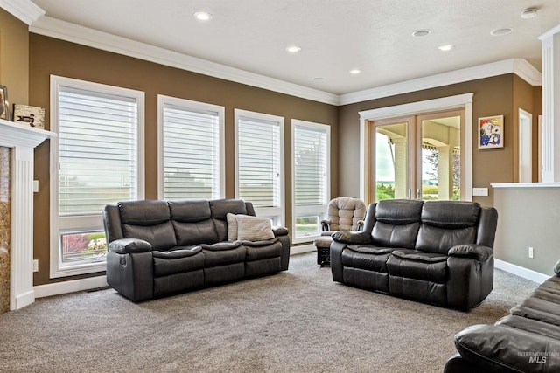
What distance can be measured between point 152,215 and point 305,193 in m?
3.27

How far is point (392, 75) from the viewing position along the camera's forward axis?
623 cm

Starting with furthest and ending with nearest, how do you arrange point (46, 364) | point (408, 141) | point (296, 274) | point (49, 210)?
point (408, 141) > point (296, 274) > point (49, 210) > point (46, 364)

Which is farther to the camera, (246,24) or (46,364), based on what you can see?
(246,24)

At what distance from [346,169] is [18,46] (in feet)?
18.5

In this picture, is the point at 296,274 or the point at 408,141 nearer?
the point at 296,274

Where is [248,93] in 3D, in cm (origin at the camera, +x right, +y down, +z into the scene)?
(-52, -151, 616)

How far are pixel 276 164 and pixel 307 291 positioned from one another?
2846 mm

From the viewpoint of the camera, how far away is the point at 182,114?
5.36 meters

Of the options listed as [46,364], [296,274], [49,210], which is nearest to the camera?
[46,364]

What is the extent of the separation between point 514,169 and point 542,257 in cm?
136

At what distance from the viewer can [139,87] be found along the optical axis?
488cm

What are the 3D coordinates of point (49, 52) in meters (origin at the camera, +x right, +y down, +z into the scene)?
(-2.54, -1.48, 4.17)

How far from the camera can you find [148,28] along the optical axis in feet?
14.3

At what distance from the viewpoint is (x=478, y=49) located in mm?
5012

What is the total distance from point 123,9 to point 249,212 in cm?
301

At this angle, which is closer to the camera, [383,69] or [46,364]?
[46,364]

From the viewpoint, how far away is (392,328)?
3.16 metres

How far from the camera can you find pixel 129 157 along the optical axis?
15.9ft

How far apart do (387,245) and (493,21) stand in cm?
278

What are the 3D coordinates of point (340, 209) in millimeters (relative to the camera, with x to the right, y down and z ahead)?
(1027, 384, 6387)

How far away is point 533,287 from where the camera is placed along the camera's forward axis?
4.45 meters

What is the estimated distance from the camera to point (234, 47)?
16.3ft
